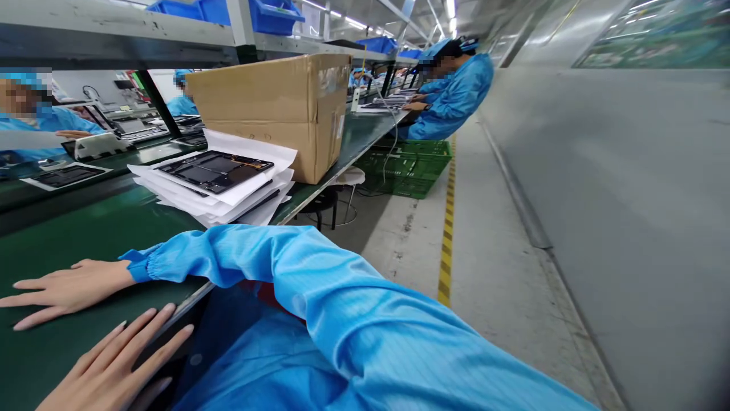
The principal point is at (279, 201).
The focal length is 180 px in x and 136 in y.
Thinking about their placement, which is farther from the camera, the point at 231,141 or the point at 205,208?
the point at 231,141

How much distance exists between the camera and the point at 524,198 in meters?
1.38

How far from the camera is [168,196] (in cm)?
36.3

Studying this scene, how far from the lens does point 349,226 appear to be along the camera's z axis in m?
1.24

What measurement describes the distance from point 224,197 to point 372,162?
1.40 meters

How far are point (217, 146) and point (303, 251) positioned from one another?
1.465 feet

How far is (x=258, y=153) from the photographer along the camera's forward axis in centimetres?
43.0

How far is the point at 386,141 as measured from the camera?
153.1cm

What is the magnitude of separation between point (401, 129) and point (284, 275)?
6.462 feet

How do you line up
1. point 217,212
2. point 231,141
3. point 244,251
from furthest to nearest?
1. point 231,141
2. point 217,212
3. point 244,251

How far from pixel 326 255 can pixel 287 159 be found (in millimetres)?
288

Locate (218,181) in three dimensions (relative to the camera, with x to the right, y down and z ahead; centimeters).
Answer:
(-11.8, -5.0, 34.8)

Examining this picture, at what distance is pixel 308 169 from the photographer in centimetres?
44.0

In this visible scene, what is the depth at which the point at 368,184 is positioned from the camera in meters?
1.52

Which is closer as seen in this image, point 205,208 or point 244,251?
point 244,251

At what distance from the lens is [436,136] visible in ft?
4.84

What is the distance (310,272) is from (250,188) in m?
0.21

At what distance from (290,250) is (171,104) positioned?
1.92 m

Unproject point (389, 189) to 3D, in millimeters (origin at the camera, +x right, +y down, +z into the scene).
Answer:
(893, -132, 1480)

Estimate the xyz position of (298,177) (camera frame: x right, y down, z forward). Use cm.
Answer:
(4.9, -8.2, 47.7)

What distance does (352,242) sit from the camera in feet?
3.73

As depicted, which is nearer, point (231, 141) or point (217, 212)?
point (217, 212)

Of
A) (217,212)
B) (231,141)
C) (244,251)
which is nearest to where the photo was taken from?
(244,251)
